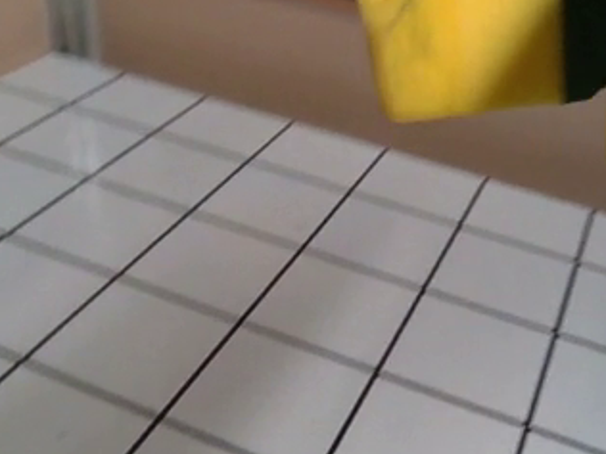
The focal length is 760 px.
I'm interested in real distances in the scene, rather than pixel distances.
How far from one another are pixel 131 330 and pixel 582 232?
0.387 meters

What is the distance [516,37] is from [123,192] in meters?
0.533

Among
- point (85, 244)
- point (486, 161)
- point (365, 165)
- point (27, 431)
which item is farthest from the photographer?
point (486, 161)

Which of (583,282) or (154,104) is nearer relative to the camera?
(583,282)

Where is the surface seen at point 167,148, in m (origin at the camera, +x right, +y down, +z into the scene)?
(-0.123, -0.070, 0.709)

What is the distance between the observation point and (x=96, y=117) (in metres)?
0.749

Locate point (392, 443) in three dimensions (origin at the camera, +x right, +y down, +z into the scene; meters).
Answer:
(0.053, 0.128, 0.436)

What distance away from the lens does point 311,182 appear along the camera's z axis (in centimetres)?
68.0

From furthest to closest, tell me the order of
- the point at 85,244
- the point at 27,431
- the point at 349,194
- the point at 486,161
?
the point at 486,161 → the point at 349,194 → the point at 85,244 → the point at 27,431

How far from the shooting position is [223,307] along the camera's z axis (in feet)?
1.734

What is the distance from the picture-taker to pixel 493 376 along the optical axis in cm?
49.0

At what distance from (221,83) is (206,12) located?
7.5cm

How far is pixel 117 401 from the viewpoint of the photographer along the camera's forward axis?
1.468 ft

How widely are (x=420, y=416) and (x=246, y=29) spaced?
0.511 metres

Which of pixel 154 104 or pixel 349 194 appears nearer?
pixel 349 194

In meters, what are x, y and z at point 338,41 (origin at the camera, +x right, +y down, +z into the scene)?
(0.037, -0.185, 0.790)

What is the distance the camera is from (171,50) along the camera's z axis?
0.881 metres

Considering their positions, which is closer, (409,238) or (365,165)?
(409,238)

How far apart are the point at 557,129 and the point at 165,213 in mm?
376

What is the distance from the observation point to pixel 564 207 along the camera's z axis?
0.681 metres

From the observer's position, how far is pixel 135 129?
0.737 meters

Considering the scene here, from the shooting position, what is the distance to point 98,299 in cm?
52.5
